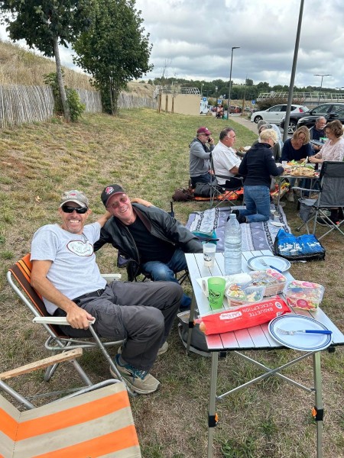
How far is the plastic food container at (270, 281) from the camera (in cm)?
203.5
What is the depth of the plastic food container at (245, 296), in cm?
195.0
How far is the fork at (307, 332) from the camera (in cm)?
170.2
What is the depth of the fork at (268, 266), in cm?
240.1
